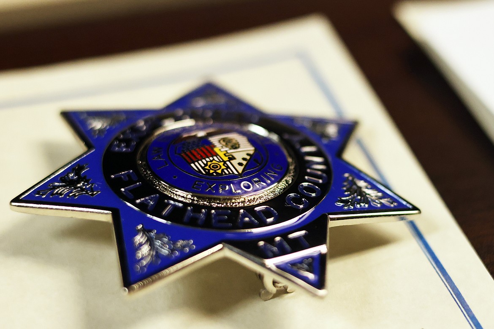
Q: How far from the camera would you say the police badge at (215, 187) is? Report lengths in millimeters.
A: 119 mm.
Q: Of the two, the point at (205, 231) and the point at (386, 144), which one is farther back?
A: The point at (386, 144).
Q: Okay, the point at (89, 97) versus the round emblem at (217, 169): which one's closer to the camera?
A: The round emblem at (217, 169).
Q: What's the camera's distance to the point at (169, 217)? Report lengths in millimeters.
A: 115 mm.
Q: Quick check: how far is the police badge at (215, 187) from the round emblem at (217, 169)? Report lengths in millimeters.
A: 5 mm.
